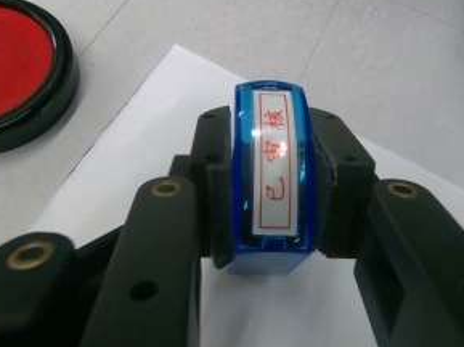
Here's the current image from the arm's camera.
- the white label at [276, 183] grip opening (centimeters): 1.1
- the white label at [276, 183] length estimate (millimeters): 42
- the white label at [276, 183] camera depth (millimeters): 94
